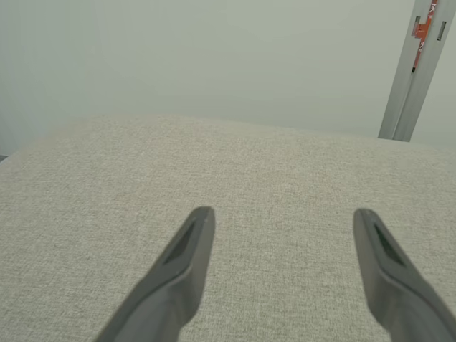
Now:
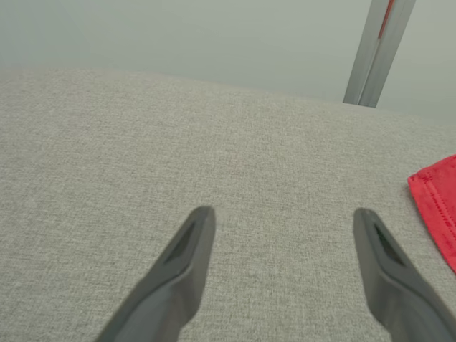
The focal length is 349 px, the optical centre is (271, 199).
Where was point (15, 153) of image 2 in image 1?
[121, 188]
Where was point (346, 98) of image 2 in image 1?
[381, 134]
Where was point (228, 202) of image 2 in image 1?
[297, 226]
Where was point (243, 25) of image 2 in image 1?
[285, 72]
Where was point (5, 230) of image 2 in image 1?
[126, 249]
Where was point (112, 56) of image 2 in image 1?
[169, 103]
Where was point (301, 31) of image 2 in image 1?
[338, 75]
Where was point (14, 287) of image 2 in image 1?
hidden
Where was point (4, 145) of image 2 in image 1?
[111, 182]
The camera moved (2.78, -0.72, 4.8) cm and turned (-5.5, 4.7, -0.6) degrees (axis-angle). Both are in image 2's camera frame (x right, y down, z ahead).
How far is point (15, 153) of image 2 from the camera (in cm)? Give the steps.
Match in image 1: (121, 188)
Lens distortion: too large to triangulate
Depth: about 25.3 cm
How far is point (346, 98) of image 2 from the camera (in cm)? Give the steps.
Match in image 1: (381, 134)
Lens distortion: small
With the camera's turn undone = (381, 134) rotated by (5.5, -4.7, 0.6) degrees = (353, 101)
Disparity in x = 353 - 346 = 7 px, too small to triangulate
Depth: about 73.0 cm
